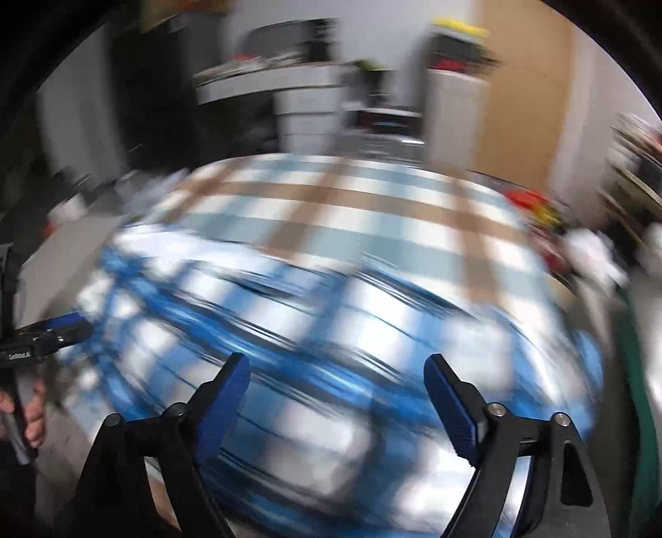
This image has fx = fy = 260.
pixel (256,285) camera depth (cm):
26.8
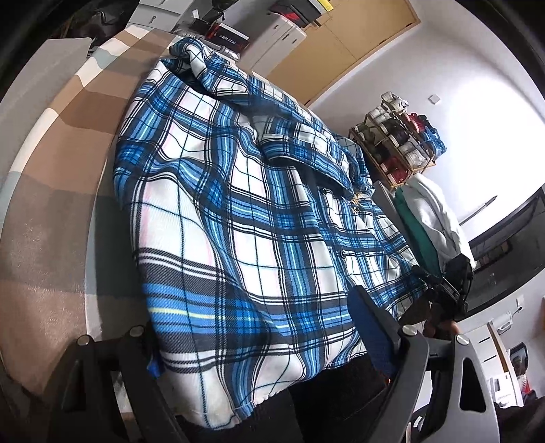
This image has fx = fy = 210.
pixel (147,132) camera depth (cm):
13.8
